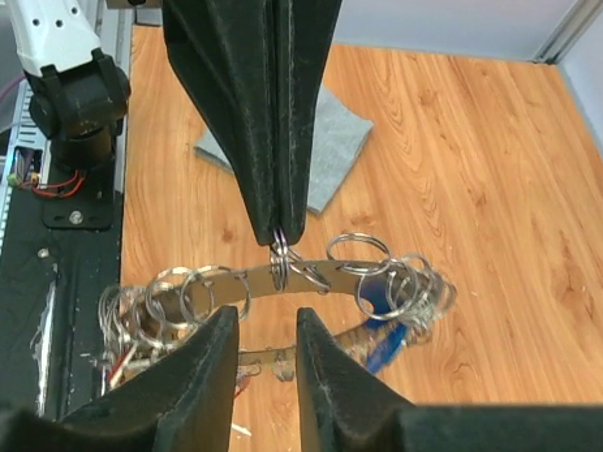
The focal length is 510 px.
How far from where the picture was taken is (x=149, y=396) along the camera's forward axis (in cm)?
8.0

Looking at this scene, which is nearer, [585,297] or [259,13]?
[259,13]

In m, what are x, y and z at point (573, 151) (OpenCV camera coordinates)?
(0.422, -0.115, 0.800)

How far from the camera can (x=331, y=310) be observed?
1.832 ft

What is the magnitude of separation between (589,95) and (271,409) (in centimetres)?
75.4

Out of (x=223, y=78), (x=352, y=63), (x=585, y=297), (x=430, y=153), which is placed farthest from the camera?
(x=352, y=63)

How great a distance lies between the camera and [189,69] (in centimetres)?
16.8

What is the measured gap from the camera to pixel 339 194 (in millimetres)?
648

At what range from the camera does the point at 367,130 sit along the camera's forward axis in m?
0.70

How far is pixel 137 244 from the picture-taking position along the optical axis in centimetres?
54.8

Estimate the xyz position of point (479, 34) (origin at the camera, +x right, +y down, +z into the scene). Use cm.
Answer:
(30.8, -33.1, 89.9)

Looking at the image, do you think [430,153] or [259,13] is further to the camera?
[430,153]

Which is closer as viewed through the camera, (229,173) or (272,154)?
(272,154)

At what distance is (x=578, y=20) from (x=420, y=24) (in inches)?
10.61

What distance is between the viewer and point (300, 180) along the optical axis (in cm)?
14.3

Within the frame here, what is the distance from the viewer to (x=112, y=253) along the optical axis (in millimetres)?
535

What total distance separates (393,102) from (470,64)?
0.19 metres

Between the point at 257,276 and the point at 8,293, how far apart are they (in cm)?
42.7

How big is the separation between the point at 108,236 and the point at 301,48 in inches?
18.36

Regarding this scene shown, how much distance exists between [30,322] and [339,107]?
465 mm

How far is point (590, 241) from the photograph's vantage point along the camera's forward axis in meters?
0.71

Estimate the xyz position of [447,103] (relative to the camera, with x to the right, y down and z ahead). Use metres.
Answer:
(0.223, -0.187, 0.790)

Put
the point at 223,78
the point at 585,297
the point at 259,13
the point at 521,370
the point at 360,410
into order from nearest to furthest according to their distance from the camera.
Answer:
the point at 360,410 → the point at 259,13 → the point at 223,78 → the point at 521,370 → the point at 585,297
